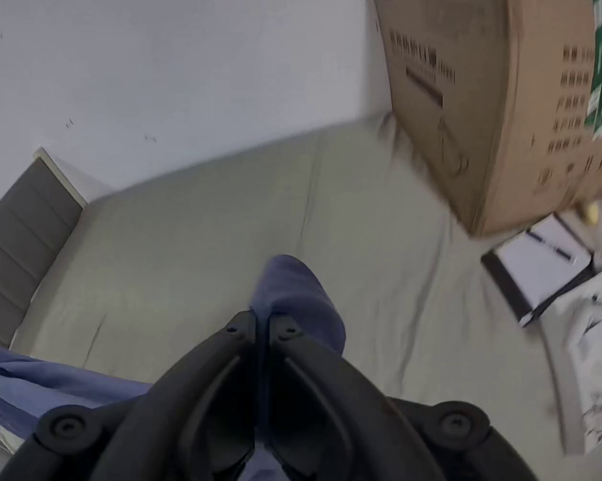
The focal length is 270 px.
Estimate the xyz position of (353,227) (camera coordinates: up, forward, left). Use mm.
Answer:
(27, 622, -121)

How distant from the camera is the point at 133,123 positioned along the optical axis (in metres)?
0.85

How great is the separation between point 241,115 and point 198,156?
260 millimetres

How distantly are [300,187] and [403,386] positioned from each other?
559 mm

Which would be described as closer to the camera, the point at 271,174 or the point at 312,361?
the point at 312,361

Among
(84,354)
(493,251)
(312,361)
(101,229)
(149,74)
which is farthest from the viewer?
(101,229)

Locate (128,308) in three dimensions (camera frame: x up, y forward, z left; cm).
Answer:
(-19.5, 60.9, 44.1)

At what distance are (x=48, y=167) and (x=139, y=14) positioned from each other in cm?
86.6

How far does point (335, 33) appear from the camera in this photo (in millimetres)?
693

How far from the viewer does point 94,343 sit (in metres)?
0.55

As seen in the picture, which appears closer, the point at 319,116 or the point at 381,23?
the point at 381,23

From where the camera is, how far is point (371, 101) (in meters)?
0.89

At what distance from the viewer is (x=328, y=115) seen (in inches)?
36.14

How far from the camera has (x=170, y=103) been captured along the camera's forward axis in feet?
2.68

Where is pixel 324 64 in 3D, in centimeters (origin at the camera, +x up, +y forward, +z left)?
(57.4, 77.4, -9.6)

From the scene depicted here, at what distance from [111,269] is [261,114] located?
29.27 inches

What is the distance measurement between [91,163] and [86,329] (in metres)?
0.80

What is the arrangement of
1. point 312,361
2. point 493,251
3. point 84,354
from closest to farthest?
point 312,361, point 493,251, point 84,354

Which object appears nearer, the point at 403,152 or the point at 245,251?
the point at 245,251

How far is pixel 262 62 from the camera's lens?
751 mm

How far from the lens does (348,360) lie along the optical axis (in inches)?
17.43

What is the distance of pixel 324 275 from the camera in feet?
1.84

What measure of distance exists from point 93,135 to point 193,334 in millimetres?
953
